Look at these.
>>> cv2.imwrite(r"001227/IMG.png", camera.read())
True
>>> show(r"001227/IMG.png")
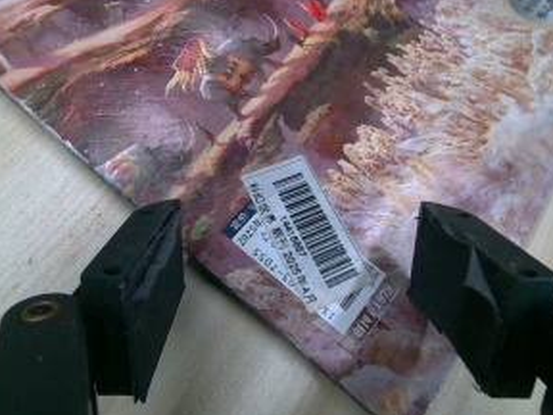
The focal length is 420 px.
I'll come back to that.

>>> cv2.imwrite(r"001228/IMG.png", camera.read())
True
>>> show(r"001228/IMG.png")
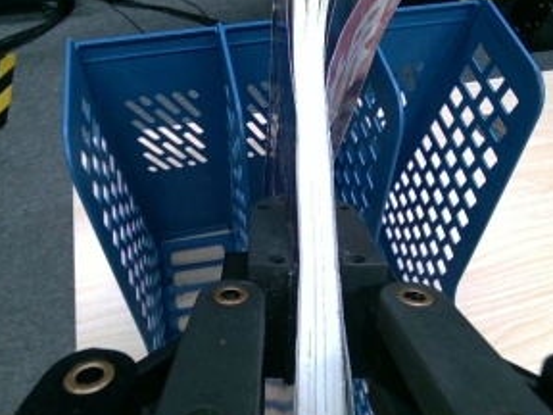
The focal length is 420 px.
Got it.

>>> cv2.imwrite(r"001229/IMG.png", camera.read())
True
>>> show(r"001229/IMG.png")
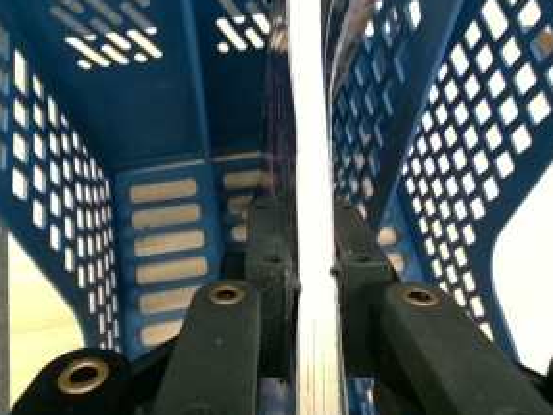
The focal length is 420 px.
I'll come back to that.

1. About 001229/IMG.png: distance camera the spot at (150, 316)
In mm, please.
327mm, roughly.
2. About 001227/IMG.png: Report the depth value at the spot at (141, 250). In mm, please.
Somewhere near 70mm.
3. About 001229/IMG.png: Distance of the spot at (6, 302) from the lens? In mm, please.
Close to 882mm.
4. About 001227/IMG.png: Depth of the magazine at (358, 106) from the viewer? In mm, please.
The camera is 131mm from the magazine at (358, 106).
